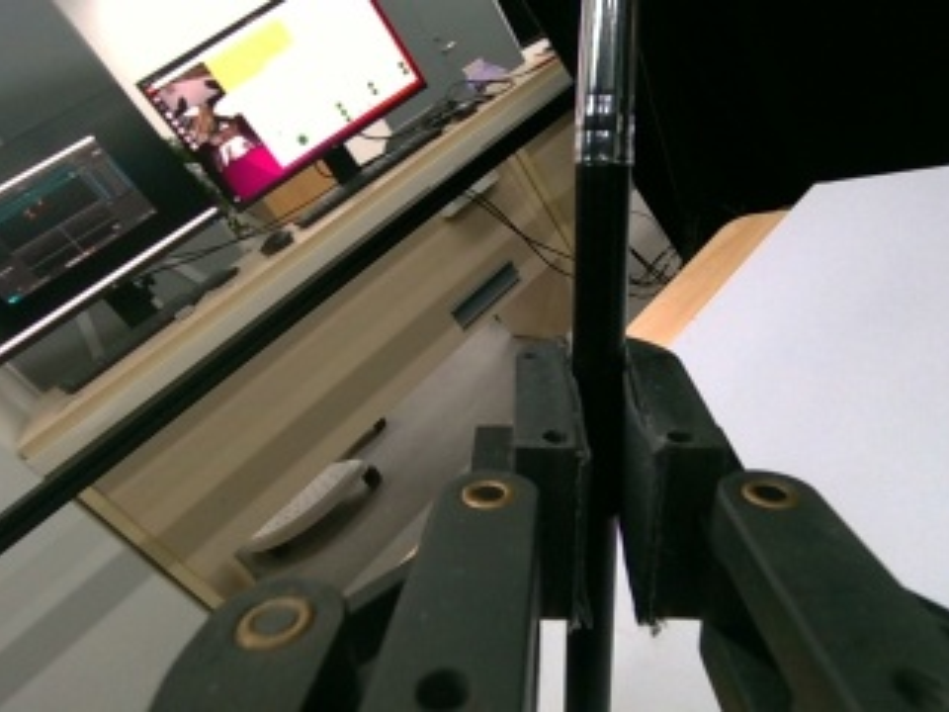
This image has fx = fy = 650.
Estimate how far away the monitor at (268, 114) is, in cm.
168.9
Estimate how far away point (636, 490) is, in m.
0.086
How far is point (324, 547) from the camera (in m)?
1.846
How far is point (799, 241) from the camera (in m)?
0.524
